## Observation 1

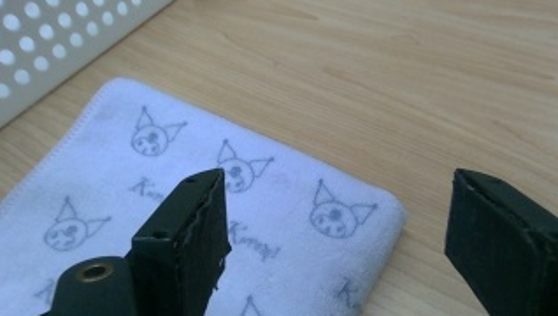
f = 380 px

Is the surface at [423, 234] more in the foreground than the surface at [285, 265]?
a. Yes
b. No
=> b. No
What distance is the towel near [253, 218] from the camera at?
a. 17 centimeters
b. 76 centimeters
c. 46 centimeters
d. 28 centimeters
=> a. 17 centimeters
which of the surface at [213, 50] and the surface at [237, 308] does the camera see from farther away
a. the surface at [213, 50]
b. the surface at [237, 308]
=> a. the surface at [213, 50]
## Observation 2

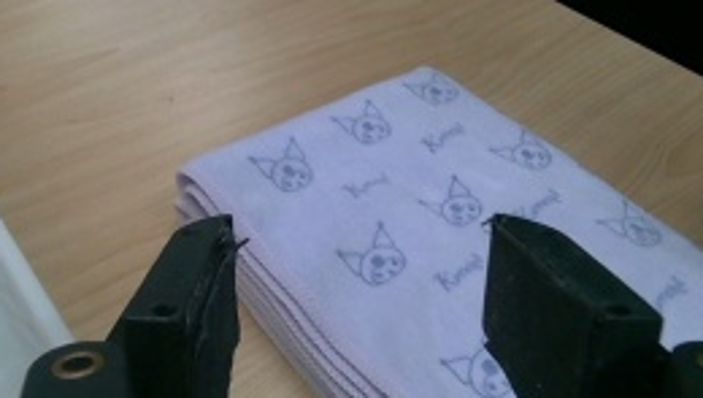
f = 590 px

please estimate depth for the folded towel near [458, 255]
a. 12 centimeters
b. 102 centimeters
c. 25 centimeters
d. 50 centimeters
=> c. 25 centimeters
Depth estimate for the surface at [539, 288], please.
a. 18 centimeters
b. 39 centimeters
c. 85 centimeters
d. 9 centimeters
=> d. 9 centimeters
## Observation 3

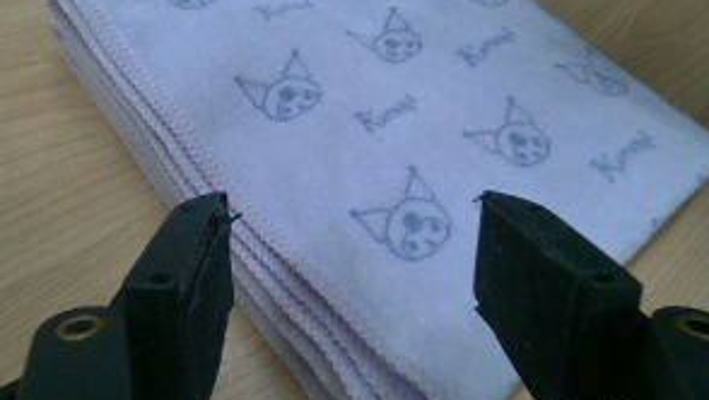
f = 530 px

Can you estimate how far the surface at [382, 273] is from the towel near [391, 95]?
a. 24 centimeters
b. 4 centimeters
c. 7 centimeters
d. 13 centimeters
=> c. 7 centimeters
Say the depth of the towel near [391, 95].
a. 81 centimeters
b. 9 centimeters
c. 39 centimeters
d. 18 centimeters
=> d. 18 centimeters
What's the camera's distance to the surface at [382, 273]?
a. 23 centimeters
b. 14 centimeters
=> b. 14 centimeters
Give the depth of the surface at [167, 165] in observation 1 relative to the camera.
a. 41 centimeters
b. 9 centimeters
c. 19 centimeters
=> c. 19 centimeters
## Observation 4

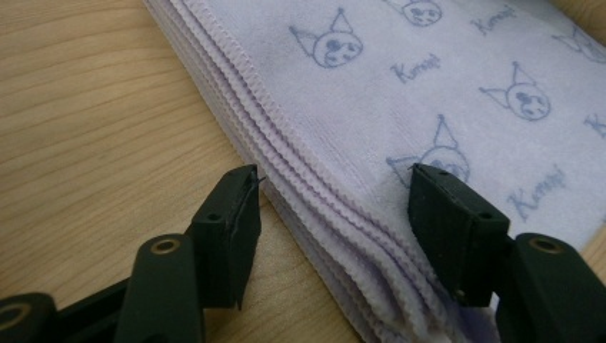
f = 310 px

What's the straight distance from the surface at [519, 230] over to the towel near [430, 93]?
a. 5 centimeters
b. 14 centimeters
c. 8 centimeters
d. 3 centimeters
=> a. 5 centimeters
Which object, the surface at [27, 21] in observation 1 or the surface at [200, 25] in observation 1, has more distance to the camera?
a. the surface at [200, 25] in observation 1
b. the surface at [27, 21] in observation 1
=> a. the surface at [200, 25] in observation 1
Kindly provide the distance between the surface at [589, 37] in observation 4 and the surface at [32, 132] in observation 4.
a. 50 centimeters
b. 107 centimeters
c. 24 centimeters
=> c. 24 centimeters
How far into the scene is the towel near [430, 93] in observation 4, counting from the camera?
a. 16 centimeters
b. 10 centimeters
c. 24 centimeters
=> b. 10 centimeters
